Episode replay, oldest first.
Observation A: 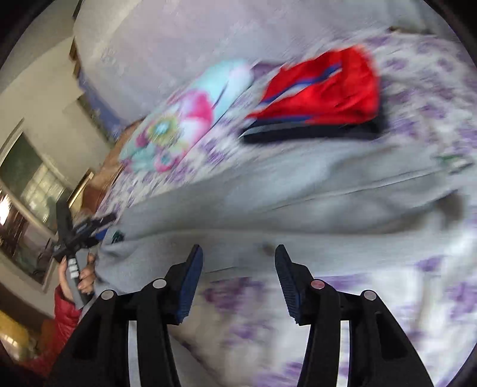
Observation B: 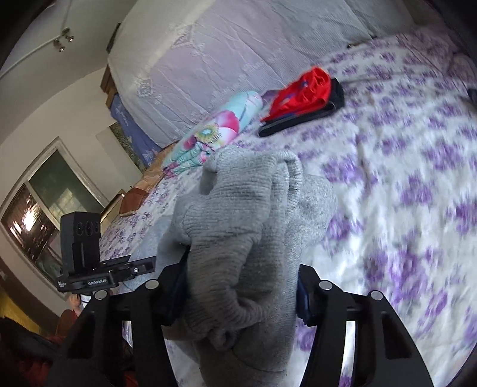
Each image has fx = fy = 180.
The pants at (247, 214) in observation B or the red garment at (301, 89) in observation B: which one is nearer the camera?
The pants
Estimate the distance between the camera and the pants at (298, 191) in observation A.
About 20 centimeters
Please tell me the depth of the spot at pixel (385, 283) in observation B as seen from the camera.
About 10 centimeters
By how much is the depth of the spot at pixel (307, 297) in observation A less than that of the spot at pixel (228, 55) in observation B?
57 centimeters
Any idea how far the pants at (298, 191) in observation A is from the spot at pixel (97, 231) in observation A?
About 42 centimeters
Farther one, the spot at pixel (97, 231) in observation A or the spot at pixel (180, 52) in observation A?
The spot at pixel (180, 52) in observation A
